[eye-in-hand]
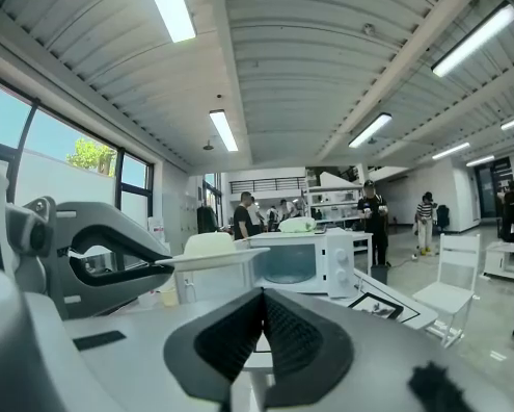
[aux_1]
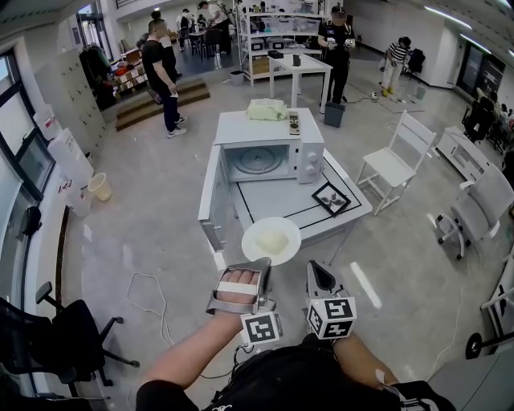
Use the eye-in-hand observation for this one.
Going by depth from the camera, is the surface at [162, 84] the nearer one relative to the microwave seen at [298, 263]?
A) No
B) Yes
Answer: A
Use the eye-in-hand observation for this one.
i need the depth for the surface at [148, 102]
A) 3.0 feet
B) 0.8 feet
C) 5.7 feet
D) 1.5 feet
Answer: C
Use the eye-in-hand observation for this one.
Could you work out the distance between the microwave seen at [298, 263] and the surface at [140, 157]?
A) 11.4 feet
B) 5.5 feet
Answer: A
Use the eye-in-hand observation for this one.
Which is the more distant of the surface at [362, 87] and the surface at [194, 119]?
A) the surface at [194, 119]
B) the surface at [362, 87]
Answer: A
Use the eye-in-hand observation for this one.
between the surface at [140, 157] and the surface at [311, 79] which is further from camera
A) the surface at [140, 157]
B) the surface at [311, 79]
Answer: A
